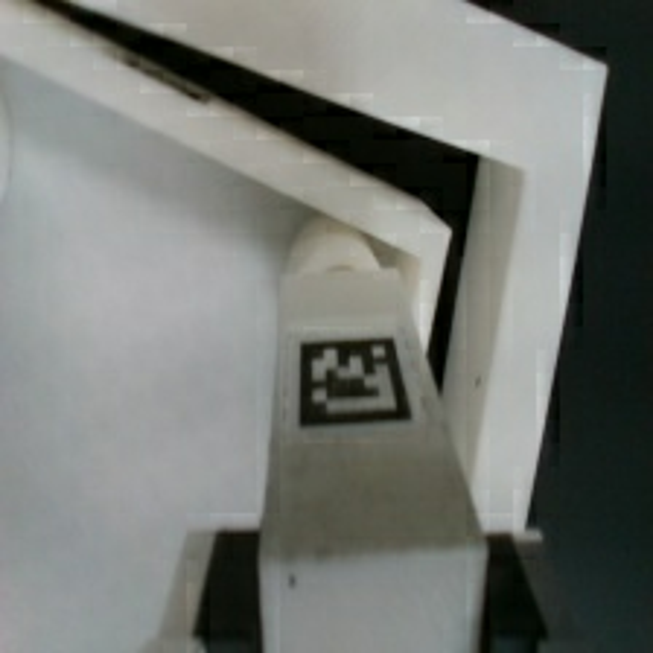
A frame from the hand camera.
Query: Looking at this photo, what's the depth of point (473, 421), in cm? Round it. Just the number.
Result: 14
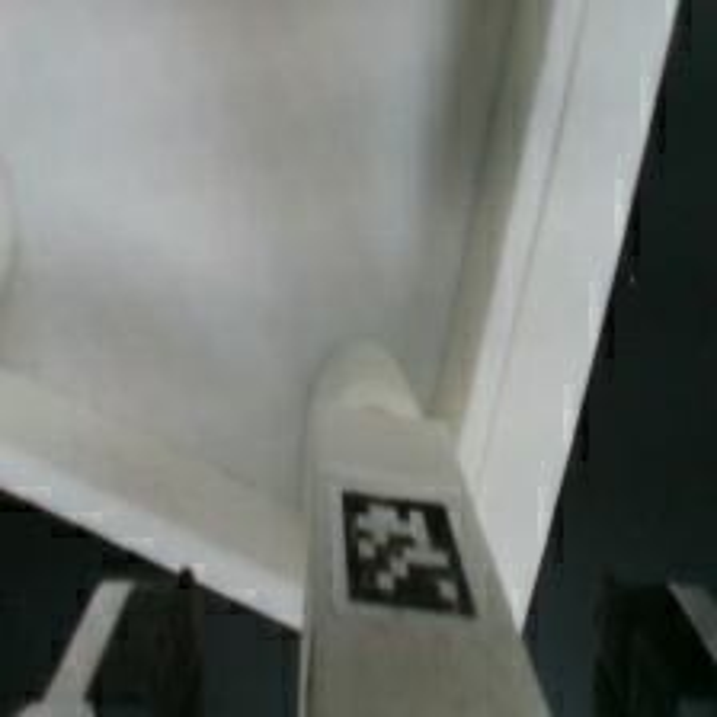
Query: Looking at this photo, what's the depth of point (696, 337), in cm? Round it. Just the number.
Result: 16
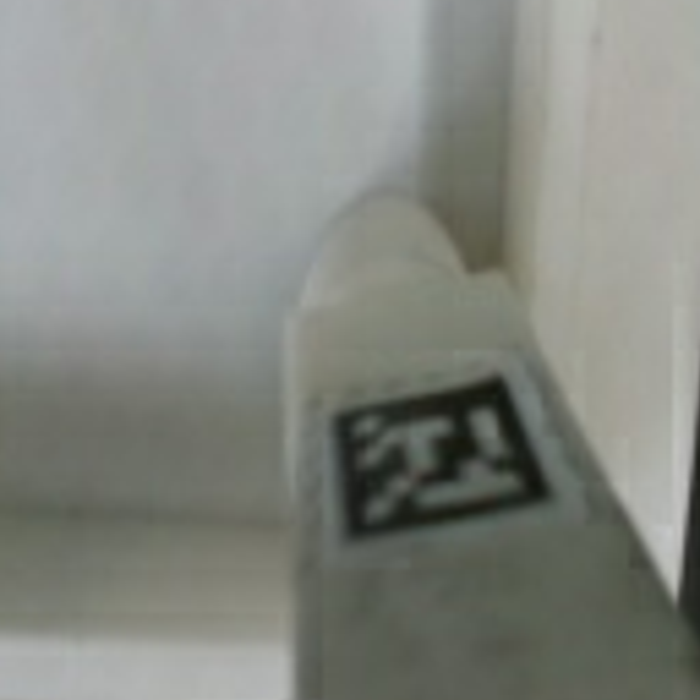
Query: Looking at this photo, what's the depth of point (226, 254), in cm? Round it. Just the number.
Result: 15
